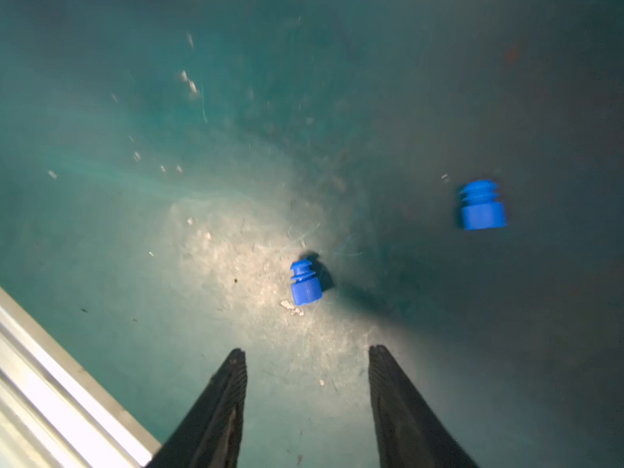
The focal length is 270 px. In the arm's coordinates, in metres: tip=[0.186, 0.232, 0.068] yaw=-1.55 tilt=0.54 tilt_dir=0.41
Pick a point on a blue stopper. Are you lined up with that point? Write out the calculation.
Blue stopper: pixel (304, 282)
Where the gripper would land: (326, 314)
Gap right in the image ≈ -0.010 m
Gap up in the image ≈ 0.018 m
Image right, in the arm's axes = (cos(yaw), sin(yaw)) = (cos(-1.55), sin(-1.55)) = (0.021, -1.000)
Image up, in the arm's axes = (-sin(yaw), cos(yaw)) = (1.000, 0.021)
Move = gap right × image right + gap up × image up = -0.010 × (0.021, -1.000) + 0.018 × (1.000, 0.021) = (0.018, 0.010) m
Goal = tip + move = (0.186, 0.232) + (0.018, 0.010) = (0.204, 0.242) m
Length of the move = √(0.018² + 0.010²) = 0.021 m
Lined up (within 0.02 m)? 0.021 ≥ 0.02, so no
